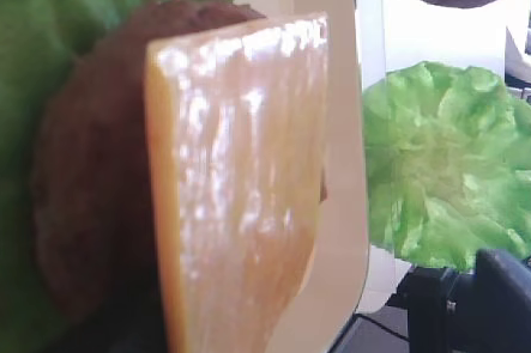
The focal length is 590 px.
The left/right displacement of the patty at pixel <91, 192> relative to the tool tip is 46 mm left.
